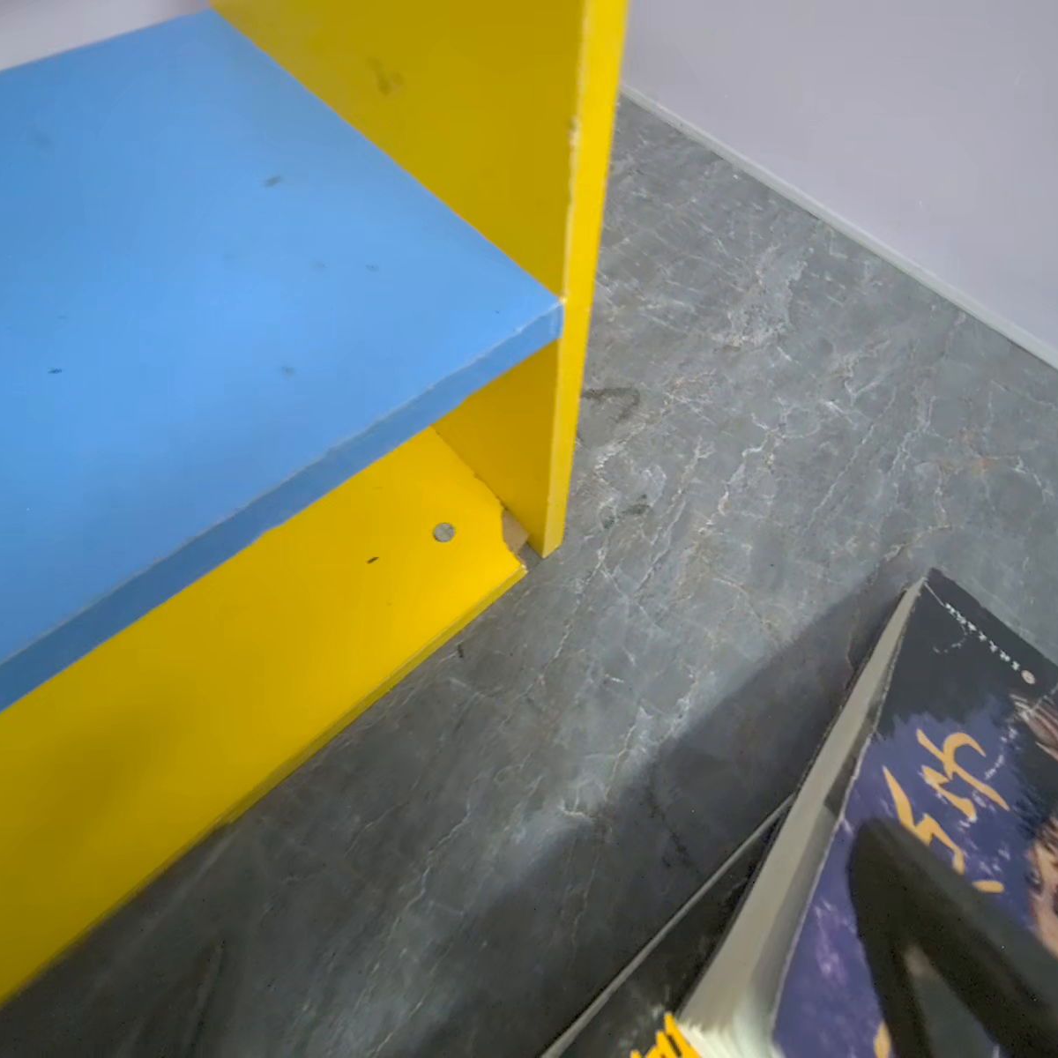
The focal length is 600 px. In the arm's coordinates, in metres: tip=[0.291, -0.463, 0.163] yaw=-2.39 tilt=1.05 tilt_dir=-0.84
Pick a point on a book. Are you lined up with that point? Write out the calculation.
Book: pixel (972, 747)
Spot straight below the gripper: (524, 907)
Offset right in the picture: about 0.158 m
Offset up in the picture: about 0.043 m
Picture right, in the arm's axes = (cos(yaw), sin(yaw)) = (cos(-2.39), sin(-2.39)) = (-0.731, -0.683)
Picture up, in the arm's axes = (-sin(yaw), cos(yaw)) = (0.683, -0.731)
Move = offset right * picture right + offset up * picture up = 0.158 * (-0.731, -0.683) + 0.043 * (0.683, -0.731) = (-0.086, -0.139) m
New position = tip + move = (0.291, -0.463) + (-0.086, -0.139) = (0.205, -0.602) m
Distance to move = sqrt((-0.086)^2 + (-0.139)^2) = 0.163 m
Lined up (within 0.02 m)? 0.163 >= 0.02, so no
